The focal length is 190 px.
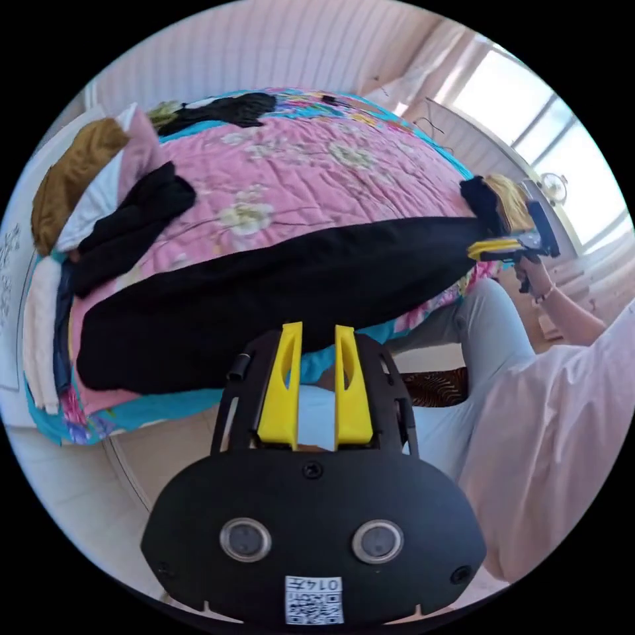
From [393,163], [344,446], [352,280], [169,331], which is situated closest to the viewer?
[344,446]

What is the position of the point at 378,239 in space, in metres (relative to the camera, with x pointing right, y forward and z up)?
(0.119, 0.346, 0.174)

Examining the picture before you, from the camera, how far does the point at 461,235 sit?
431 millimetres

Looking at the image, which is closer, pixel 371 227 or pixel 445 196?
pixel 371 227

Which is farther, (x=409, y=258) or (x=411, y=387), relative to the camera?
(x=411, y=387)

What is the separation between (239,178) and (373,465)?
0.520 meters

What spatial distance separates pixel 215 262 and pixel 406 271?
0.352 m

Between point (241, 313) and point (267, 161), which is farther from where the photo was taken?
point (267, 161)

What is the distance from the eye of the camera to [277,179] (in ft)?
1.156

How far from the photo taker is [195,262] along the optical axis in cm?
26.3

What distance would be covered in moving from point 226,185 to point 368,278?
1.225 feet

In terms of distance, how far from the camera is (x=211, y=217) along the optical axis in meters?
0.284

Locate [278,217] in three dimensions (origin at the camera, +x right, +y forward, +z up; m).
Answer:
(-0.077, 0.314, 0.201)

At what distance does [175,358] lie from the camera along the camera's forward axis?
0.225m

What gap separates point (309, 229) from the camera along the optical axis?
12.60 inches

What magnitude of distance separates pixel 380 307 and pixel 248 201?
0.333 meters

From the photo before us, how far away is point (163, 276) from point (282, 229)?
0.727 feet

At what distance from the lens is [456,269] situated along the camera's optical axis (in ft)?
1.325

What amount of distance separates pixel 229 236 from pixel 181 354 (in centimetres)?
21.1

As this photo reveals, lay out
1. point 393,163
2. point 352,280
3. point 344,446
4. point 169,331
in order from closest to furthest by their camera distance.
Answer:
point 344,446 → point 169,331 → point 352,280 → point 393,163

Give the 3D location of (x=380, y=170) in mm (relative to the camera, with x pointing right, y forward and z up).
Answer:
(189, 446, 478)

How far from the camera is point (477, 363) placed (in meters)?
0.368

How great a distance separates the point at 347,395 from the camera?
76mm
